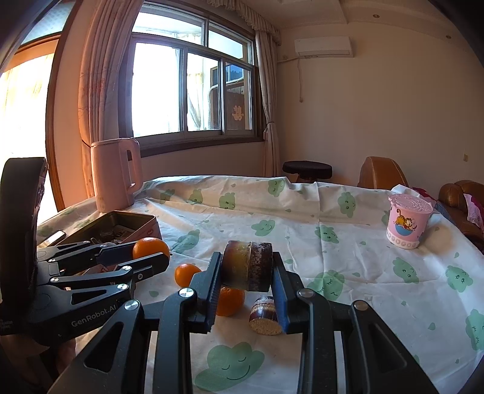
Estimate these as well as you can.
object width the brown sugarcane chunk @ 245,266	3 cm.
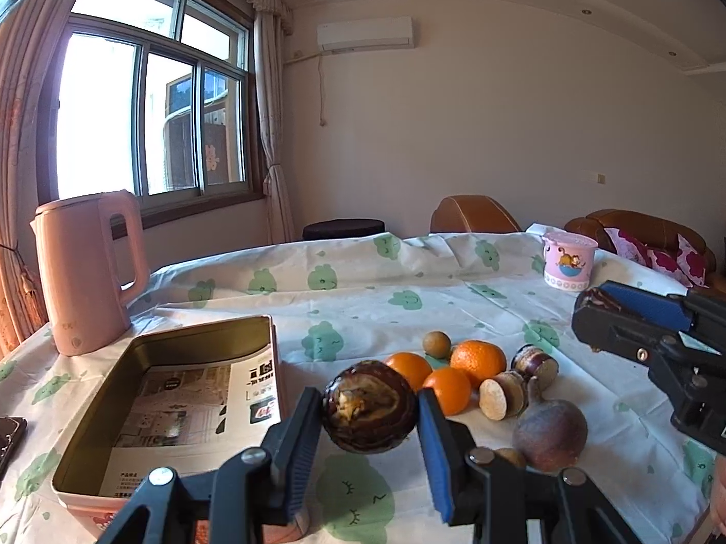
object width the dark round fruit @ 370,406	3 cm.
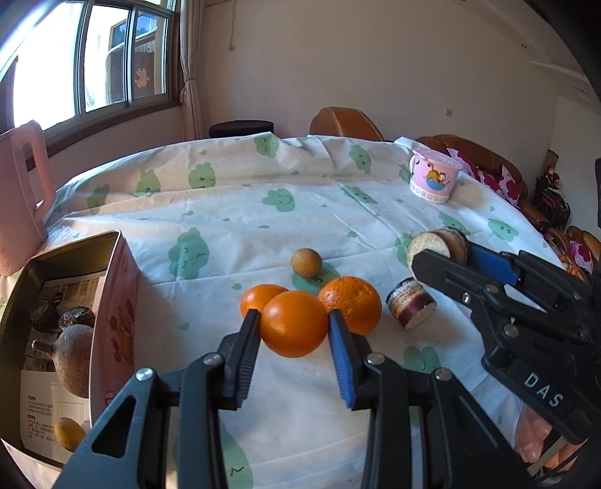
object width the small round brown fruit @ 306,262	3 cm.
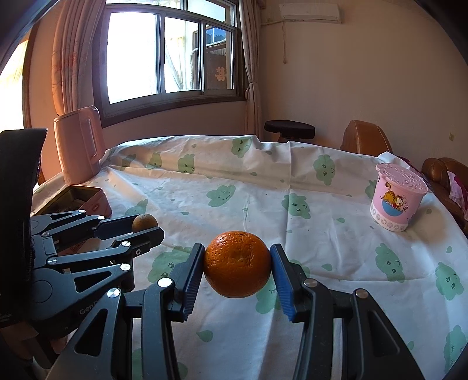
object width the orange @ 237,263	4 cm.
